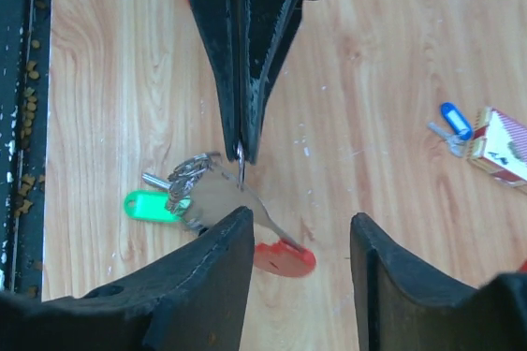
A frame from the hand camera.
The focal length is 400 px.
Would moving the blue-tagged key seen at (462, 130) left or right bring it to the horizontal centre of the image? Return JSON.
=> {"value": "left"}
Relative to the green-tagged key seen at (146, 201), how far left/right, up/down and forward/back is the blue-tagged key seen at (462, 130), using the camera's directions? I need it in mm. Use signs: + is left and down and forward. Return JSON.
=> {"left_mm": -293, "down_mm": -68, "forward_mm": 130}
